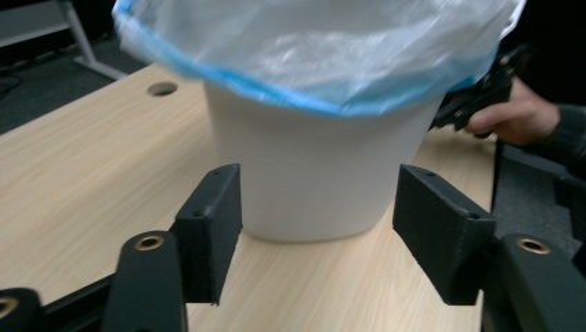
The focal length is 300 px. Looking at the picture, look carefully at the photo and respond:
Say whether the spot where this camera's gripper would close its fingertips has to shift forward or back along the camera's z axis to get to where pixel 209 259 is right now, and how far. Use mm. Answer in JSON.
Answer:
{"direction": "back", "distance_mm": 41}

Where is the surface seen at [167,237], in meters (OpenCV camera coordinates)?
(-0.028, 0.016, 0.066)

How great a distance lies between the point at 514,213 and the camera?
3.939 feet

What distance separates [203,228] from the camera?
0.228ft

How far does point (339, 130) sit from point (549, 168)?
64.81 inches

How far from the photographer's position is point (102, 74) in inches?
70.28

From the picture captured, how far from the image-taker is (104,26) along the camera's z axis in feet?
6.968

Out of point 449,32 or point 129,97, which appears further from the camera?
point 129,97

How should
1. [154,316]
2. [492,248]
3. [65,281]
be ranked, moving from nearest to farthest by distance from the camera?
[154,316], [492,248], [65,281]

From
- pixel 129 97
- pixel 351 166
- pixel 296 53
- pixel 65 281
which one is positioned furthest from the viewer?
pixel 129 97

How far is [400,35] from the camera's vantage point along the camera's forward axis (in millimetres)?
145

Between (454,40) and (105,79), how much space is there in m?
2.058

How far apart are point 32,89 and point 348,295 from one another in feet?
6.953

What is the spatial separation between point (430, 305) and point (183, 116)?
40.3 centimetres

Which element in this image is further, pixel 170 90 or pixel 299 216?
pixel 170 90

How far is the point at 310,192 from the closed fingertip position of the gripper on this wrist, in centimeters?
14.0

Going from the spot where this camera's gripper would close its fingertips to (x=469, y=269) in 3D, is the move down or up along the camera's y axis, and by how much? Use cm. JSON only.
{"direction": "down", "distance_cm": 1.9}

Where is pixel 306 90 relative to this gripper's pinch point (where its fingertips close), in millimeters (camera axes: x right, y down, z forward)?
(-4, -44, 35)

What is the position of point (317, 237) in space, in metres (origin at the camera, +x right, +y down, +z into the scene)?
(0.026, 0.072, 0.301)

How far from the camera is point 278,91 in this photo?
14.6cm

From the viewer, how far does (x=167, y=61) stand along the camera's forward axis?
0.148 meters

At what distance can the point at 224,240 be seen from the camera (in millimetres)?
81

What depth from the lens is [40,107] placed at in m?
1.543

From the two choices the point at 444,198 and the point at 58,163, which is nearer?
the point at 444,198

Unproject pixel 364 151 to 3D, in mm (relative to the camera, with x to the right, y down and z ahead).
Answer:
(53, -10, 218)

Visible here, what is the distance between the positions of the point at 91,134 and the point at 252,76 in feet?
1.233

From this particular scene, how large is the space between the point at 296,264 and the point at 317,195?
0.269 ft
